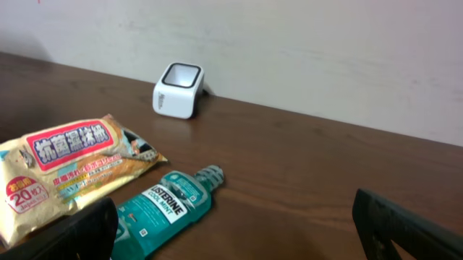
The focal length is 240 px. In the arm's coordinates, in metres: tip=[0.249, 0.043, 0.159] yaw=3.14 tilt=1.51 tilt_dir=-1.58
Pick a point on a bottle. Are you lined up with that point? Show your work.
Bottle: at (172, 204)
Going straight down, the gripper lands: below the picture
Error right in the picture ≈ -0.047 m
Error up in the picture ≈ 0.117 m
Picture right, in the arm's axes = (cos(yaw), sin(yaw)) = (cos(3.14), sin(3.14)) = (-1.000, 0.002)
Picture up, in the arm's axes = (-sin(yaw), cos(yaw)) = (-0.002, -1.000)
Move = error right × picture right + error up × picture up = -0.047 × (-1.000, 0.002) + 0.117 × (-0.002, -1.000) = (0.047, -0.117) m
New position = tip + move = (0.249, 0.043) + (0.047, -0.117) = (0.296, -0.074) m
Length of the move = √(0.047² + (-0.117)²) = 0.126 m
Lined up (within 0.02 m)? 0.126 ≥ 0.02, so no
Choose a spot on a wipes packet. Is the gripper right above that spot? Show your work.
Wipes packet: at (73, 161)
Going straight down, the gripper lands: below the picture
Error right in the picture ≈ -0.169 m
Error up in the picture ≈ 0.152 m
Picture right, in the arm's axes = (cos(yaw), sin(yaw)) = (cos(3.14), sin(3.14)) = (-1.000, 0.002)
Picture up, in the arm's axes = (-sin(yaw), cos(yaw)) = (-0.002, -1.000)
Move = error right × picture right + error up × picture up = -0.169 × (-1.000, 0.002) + 0.152 × (-0.002, -1.000) = (0.169, -0.152) m
New position = tip + move = (0.249, 0.043) + (0.169, -0.152) = (0.418, -0.109) m
Length of the move = √(0.169² + (-0.152)²) = 0.227 m
Lined up (within 0.02 m)? 0.227 ≥ 0.02, so no
